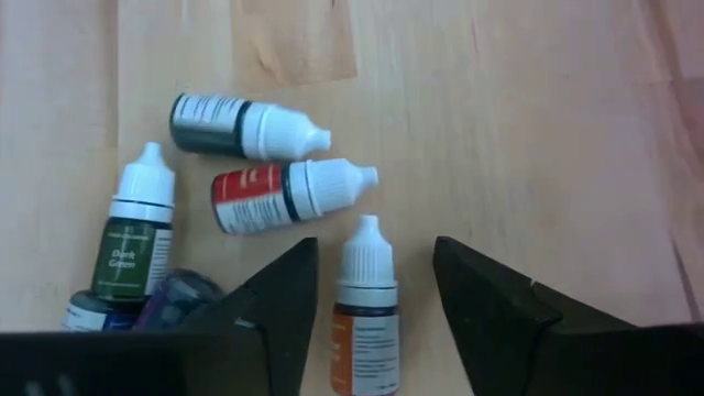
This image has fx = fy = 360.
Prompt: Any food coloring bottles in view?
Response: yes

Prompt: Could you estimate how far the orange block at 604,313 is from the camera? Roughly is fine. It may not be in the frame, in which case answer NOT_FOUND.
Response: NOT_FOUND

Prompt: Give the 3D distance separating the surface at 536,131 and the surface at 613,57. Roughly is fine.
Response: It comes to 4 cm.

